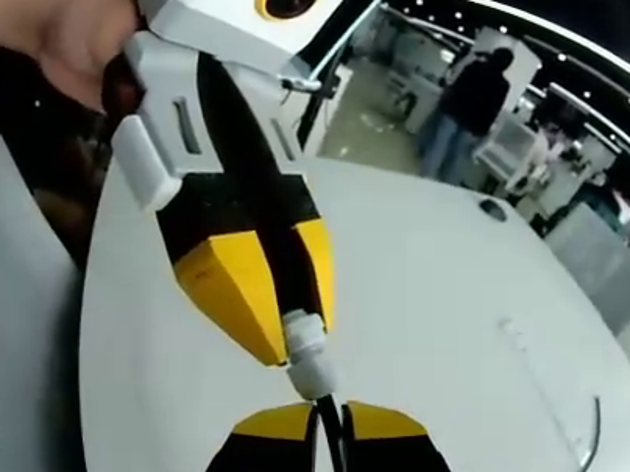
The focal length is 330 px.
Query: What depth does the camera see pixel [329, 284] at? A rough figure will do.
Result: 13 centimetres
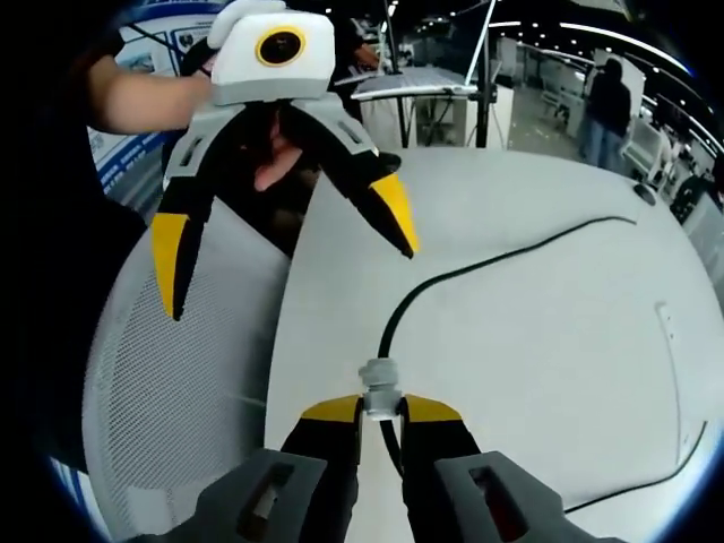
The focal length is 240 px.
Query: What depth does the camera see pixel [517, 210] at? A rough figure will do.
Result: 32 centimetres
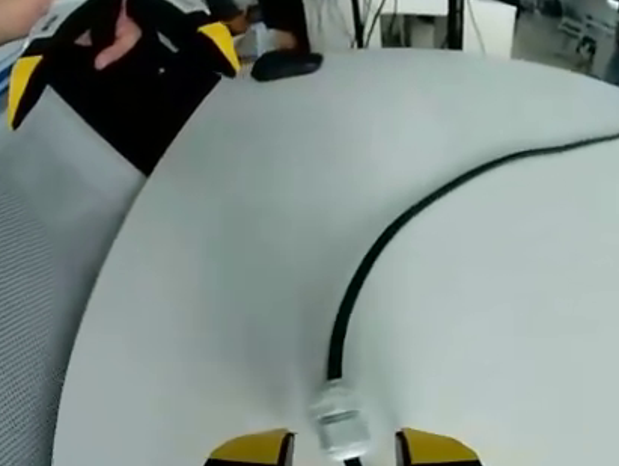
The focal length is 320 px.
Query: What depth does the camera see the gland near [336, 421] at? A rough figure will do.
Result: 10 centimetres
